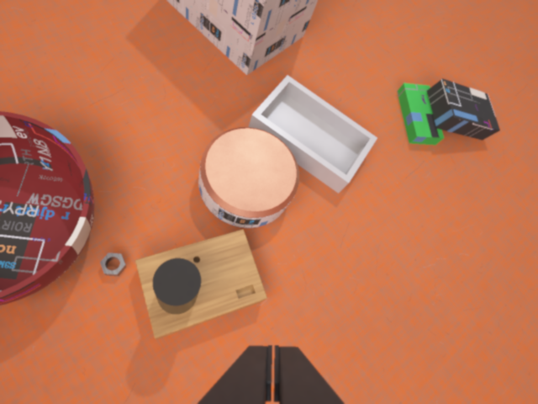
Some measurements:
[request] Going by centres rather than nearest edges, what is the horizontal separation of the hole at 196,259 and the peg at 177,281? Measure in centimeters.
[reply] 2.9cm
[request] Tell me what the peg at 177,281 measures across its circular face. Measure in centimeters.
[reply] 2.9cm
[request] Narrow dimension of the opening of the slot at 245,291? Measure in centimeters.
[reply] 0.7cm
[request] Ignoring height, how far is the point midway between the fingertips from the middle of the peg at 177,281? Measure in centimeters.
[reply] 5.7cm
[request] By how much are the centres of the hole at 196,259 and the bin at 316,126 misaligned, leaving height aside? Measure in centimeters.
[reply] 16.9cm
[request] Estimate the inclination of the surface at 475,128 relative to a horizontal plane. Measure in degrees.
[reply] 89 degrees
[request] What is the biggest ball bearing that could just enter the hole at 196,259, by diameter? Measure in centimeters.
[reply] 0.5cm
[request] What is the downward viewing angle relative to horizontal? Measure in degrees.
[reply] 65 degrees
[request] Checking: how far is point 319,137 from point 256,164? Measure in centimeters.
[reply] 9.3cm
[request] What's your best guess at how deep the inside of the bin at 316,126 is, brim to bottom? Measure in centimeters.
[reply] 1.8cm
